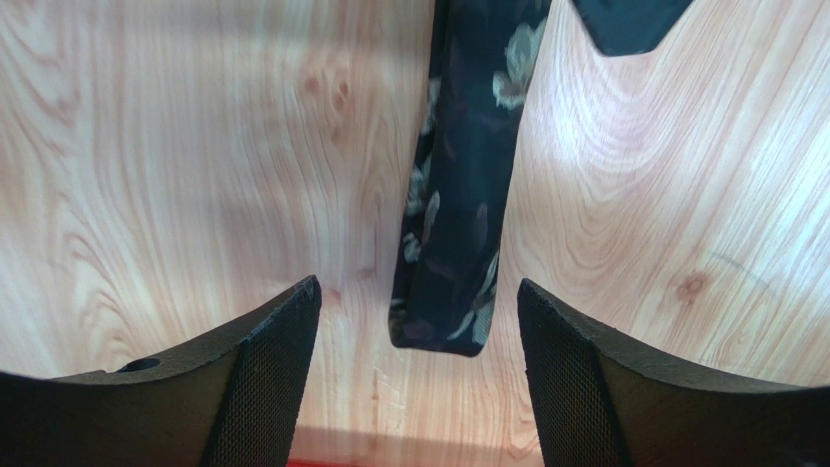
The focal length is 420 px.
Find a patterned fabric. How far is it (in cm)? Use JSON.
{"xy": [488, 31], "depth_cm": 12.1}
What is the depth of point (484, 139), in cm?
13.4
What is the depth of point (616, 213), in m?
0.168
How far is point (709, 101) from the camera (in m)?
0.147
